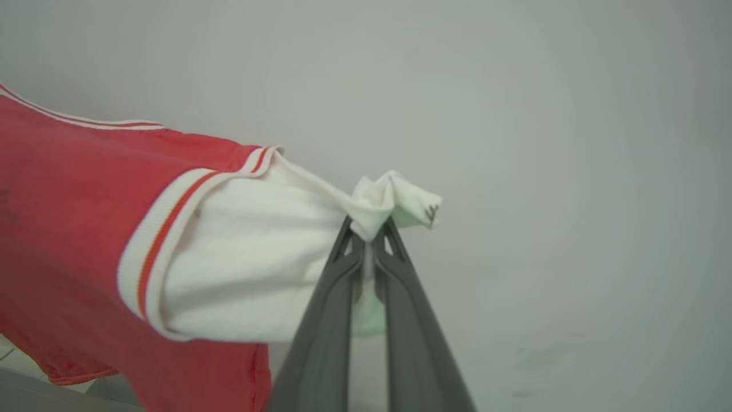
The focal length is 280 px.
1. Relative to the camera, is the point at (503, 283) nearer than the point at (287, 60)?
Nope
2. Depth estimate for the point at (445, 299), please. In cm, please.
Approximately 37.4 cm
3. Determine the distance from the point at (445, 299) to the point at (529, 229). In cm, please.
Approximately 13.8 cm
